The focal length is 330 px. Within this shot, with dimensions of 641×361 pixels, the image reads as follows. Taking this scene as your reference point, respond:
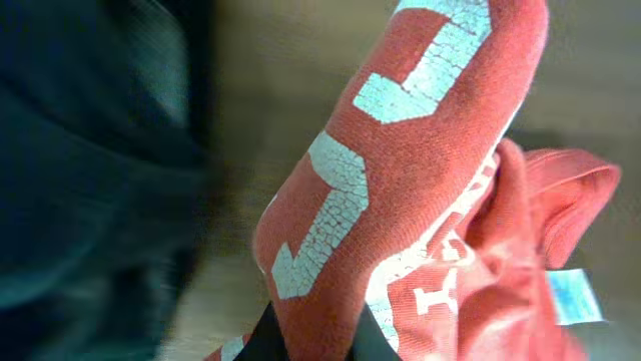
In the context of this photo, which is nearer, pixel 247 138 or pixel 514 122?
pixel 247 138

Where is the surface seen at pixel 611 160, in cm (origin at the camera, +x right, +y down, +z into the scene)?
(22.1, -1.5, 24.6)

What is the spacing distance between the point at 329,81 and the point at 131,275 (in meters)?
0.16

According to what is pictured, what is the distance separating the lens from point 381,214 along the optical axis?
0.07 meters

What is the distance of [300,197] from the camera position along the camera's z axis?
0.08 meters

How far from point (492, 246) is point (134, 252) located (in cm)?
19.9

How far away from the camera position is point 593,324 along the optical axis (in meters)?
0.24

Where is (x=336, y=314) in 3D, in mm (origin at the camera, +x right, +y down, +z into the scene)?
(3, 27, 66)

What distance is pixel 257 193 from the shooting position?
20.8 centimetres

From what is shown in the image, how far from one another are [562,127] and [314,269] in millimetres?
256

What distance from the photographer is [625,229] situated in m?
0.25

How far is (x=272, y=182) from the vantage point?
8.24 inches

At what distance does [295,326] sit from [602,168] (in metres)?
0.23

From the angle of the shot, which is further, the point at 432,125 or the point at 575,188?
the point at 575,188

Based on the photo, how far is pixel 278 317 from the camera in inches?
2.71

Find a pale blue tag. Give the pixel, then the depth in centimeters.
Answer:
(576,297), 23.3 centimeters

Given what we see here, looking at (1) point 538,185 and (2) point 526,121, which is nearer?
(1) point 538,185

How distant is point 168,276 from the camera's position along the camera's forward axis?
194 millimetres
